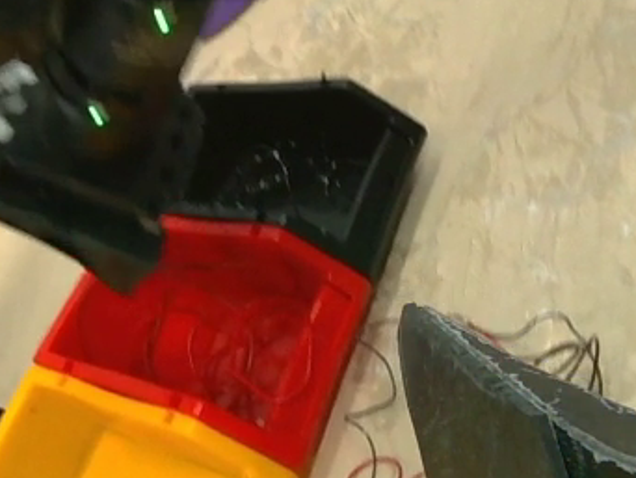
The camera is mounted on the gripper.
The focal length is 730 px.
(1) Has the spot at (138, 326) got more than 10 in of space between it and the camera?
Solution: yes
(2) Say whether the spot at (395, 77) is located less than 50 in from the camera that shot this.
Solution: yes
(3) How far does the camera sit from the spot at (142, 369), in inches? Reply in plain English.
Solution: The distance between the camera and the spot at (142, 369) comes out to 20.0 in.
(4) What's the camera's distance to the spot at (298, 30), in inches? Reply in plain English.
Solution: The scene depth at the spot at (298, 30) is 26.3 in.
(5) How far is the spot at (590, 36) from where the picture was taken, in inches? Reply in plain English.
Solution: From where the picture was taken, the spot at (590, 36) is about 20.8 in away.
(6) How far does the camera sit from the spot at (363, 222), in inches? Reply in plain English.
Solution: The camera is separated from the spot at (363, 222) by 18.0 in.
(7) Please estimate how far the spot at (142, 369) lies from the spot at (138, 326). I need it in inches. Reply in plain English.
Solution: Between the spot at (142, 369) and the spot at (138, 326), the distance is 1.2 in.
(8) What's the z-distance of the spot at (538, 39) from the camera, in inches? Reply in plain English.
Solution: Looking through the camera, the spot at (538, 39) is about 21.4 in away.
